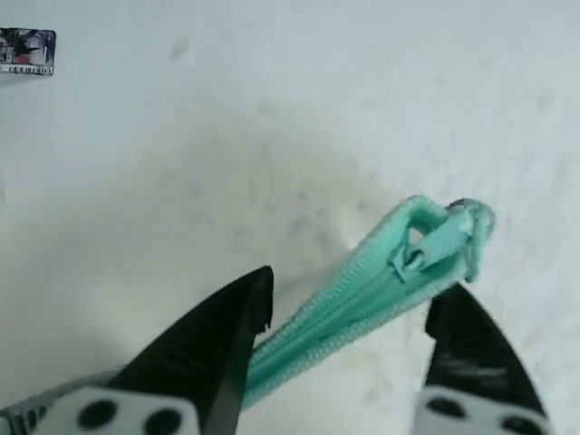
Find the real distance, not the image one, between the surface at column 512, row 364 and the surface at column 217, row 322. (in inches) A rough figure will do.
Somewhere around 3 inches.
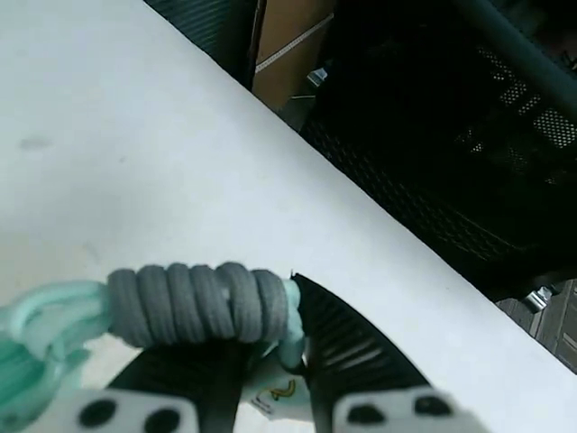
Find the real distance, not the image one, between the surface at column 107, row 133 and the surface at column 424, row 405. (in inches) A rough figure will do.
Somewhere around 14 inches.
